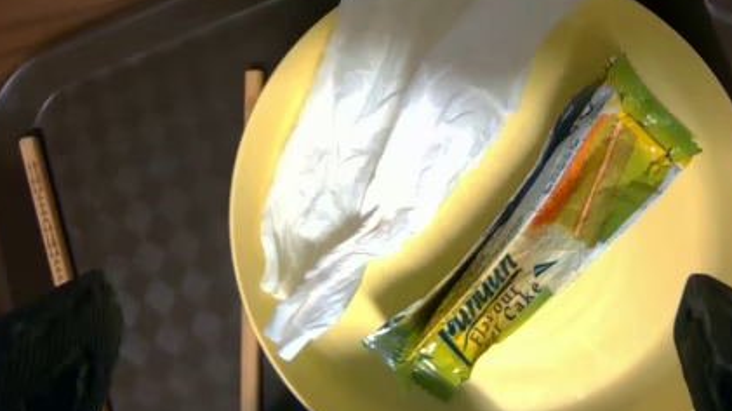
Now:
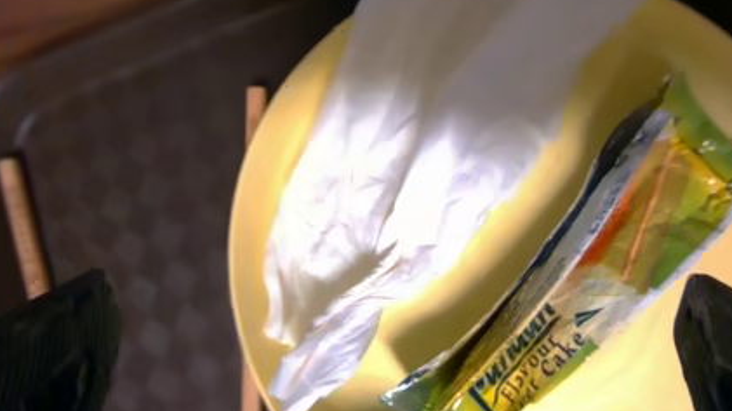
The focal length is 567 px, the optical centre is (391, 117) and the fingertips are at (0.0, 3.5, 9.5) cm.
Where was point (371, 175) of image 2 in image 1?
[355, 147]
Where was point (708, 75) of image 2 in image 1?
[647, 56]
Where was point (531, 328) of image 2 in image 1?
[496, 279]
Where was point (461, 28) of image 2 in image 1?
[434, 16]
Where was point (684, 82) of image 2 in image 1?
[627, 62]
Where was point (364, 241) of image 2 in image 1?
[349, 205]
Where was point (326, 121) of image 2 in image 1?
[316, 98]
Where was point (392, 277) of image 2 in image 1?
[374, 236]
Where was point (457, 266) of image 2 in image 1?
[432, 225]
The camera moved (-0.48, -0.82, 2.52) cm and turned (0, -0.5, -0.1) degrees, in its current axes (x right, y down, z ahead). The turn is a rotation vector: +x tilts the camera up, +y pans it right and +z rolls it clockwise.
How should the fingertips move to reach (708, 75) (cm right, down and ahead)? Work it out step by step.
Same point in image 1: (647, 56)
Lens distortion: small
With the camera's turn undone = (647, 56) rotated by (0, 0.5, 0.1) degrees = (653, 56)
Parallax in x = 653 - 708 = -55 px
Pixels from centre = 653 - 391 = 262 px
Depth = (focal length * move right - pixels from centre * move ahead) / parallax = (567 * (-0.48) - 262 * 2.52) / (-55) = (-272.16 - 660.24) / (-55) = -932.4 / (-55) = 17.0 cm
Right of the camera = (x - centre x) * depth / focal length = (708 - 391) * 17.0 / 567 = 9.5 cm
Down from the camera = (y - centre y) * depth / focal length = (75 - 117) * 17.0 / 567 = -1.3 cm
Offset = (right, down, depth) - fingertips = (9.5, -1.3, 17.0) - (0.0, 3.5, 9.5) = (9.5, -4.8, 7.5) cm
Between the fingers? no
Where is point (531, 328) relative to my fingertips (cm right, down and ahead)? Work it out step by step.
Same point in image 1: (496, 279)
Lens distortion: small
With the camera's turn undone = (496, 279) rotated by (0, 0.5, 0.1) degrees = (501, 279)
Parallax in y = 279 - 328 = -49 px
Pixels from centre = 279 - 117 = 162 px
Depth = (focal length * move down - pixels from centre * move ahead) / parallax = (567 * (-0.82) - 162 * 2.52) / (-49) = (-464.94 - 408.24) / (-49) = -873.18 / (-49) = 17.8 cm
Right of the camera = (x - centre x) * depth / focal length = (531 - 391) * 17.8 / 567 = 4.4 cm
Down from the camera = (y - centre y) * depth / focal length = (328 - 117) * 17.8 / 567 = 6.6 cm
Offset = (right, down, depth) - fingertips = (4.4, 6.6, 17.8) - (0.0, 3.5, 9.5) = (4.4, 3.1, 8.3) cm
Between the fingers? no
